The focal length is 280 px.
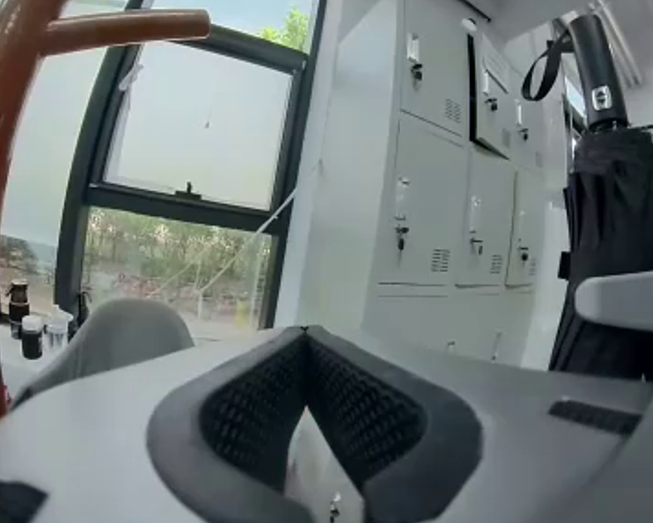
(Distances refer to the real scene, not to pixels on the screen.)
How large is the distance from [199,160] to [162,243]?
1.317 feet

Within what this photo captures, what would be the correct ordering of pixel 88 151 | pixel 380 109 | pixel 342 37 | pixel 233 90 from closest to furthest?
1. pixel 380 109
2. pixel 88 151
3. pixel 342 37
4. pixel 233 90

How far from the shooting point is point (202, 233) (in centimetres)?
116.6

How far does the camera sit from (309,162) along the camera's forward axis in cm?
111.9

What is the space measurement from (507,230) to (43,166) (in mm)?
1857

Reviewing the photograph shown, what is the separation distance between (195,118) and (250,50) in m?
0.43

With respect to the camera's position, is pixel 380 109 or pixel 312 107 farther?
pixel 312 107

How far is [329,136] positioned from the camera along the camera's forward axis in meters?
0.95

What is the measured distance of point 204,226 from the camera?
1.16 metres

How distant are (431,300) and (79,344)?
36.90 inches

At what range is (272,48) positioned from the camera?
1.06 m

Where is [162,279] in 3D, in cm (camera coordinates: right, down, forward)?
(-72.3, 10.8, 113.3)

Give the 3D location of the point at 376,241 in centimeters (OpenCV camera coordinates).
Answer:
(12.1, -4.6, 66.5)

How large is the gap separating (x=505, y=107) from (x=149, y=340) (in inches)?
53.96

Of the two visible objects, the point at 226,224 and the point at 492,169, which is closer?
the point at 492,169

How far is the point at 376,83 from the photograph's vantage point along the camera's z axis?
68.2cm

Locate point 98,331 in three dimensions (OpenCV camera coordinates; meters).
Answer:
(-0.584, 0.214, 0.604)

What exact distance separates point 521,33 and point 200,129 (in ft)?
6.73

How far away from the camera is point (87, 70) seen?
0.76 meters

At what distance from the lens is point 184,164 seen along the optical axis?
1053 millimetres

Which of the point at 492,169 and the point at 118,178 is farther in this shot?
the point at 118,178

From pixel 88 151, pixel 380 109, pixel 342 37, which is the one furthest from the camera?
pixel 342 37

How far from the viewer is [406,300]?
2.419ft
